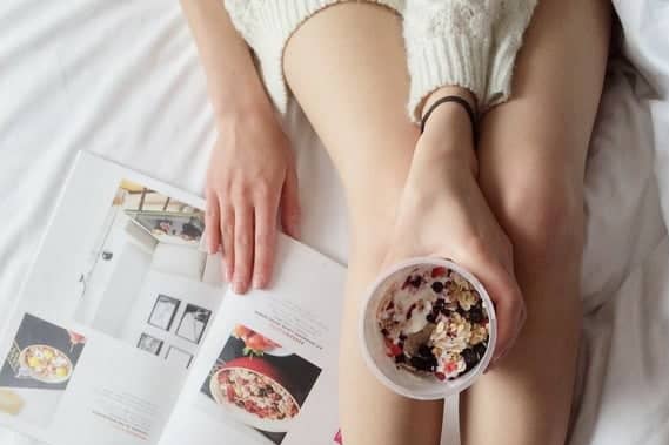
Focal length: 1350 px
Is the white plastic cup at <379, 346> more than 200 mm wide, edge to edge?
no
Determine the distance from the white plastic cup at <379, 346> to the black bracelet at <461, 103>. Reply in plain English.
They're about 222 mm apart.
